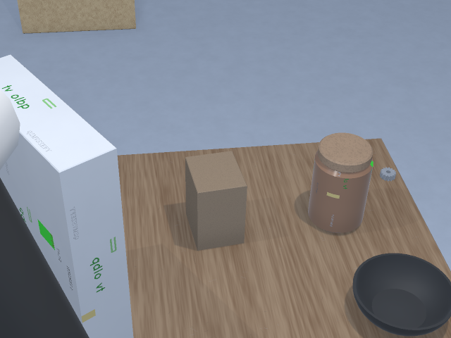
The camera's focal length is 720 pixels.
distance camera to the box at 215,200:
87.4 cm
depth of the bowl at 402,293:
86.6 cm
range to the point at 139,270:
89.1 cm
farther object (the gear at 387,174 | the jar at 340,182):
The gear
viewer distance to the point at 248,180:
103.4 cm
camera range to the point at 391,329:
78.8 cm
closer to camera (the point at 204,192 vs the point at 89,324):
The point at 89,324
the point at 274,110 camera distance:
254.9 cm
